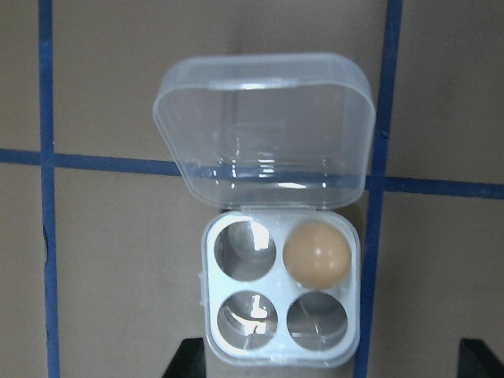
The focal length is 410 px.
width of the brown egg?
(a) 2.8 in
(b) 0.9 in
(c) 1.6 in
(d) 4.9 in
c
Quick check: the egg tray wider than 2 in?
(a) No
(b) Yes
b
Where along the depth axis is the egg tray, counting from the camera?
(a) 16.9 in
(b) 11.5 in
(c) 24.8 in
b
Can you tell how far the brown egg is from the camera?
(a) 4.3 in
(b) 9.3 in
b
